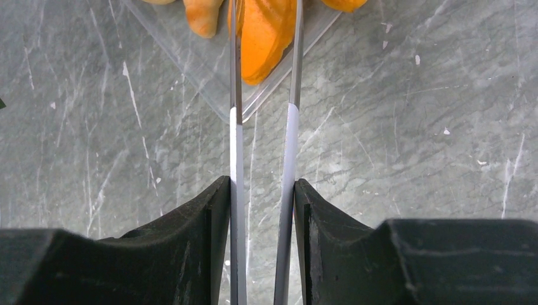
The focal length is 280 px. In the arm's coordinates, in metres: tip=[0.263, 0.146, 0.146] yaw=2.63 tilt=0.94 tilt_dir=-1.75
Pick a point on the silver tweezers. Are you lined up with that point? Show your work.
Silver tweezers: at (238, 249)
Where the gripper would land, going straight down: (326, 170)
Offset right in the picture ≈ 0.000 m
Offset up in the picture ≈ -0.026 m
Picture right, in the arm's axes = (cos(yaw), sin(yaw)) = (cos(2.63), sin(2.63)) = (-0.872, 0.490)
Picture up, in the arm's axes = (-sin(yaw), cos(yaw)) = (-0.490, -0.872)
Move = offset right × picture right + offset up × picture up = 0.000 × (-0.872, 0.490) + (-0.026) × (-0.490, -0.872) = (0.013, 0.023) m
Goal = tip + move = (0.263, 0.146) + (0.013, 0.023) = (0.276, 0.169) m
Distance to move = √(0.013² + 0.023²) = 0.026 m
Lined up (within 0.02 m)? 0.026 ≥ 0.02, so no
